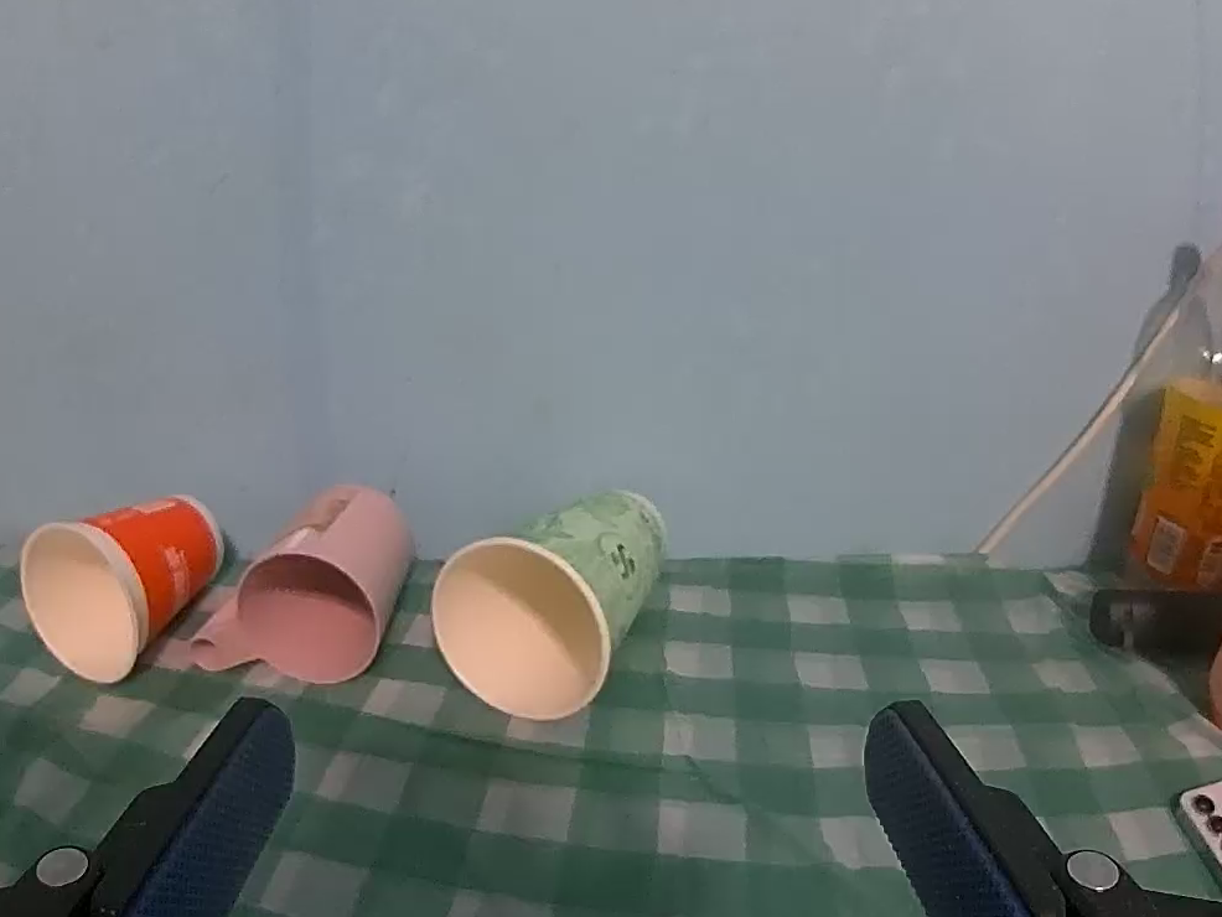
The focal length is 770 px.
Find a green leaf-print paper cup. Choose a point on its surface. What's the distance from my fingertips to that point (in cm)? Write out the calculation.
Where the fingertips would meet: pixel (589, 715), depth ≈ 12.9 cm
Green leaf-print paper cup: pixel (533, 609), depth ≈ 36.8 cm
Ahead = object depth − fingertip depth = 36.8 − 12.9 = 23.9 cm
Right of the fingertips ≈ -2.5 cm
Down from the fingertips ≈ 1.4 cm
Straight-line distance = √(ahead² + right² + down²) = √(23.9² + (-2.5)² + 1.4²) = 24.1 cm
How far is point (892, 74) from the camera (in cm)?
34.7
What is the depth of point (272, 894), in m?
0.241
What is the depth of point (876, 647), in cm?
39.3
